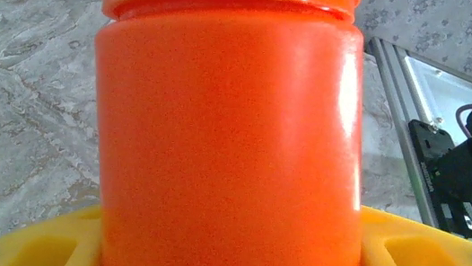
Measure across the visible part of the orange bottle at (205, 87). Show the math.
Real size: about 4.5 cm
Endpoints: (98, 87), (360, 87)
Size in the image = 360 - 98 = 262 px
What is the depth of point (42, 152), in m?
0.30
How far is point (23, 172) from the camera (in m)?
0.28
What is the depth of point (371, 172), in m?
0.43
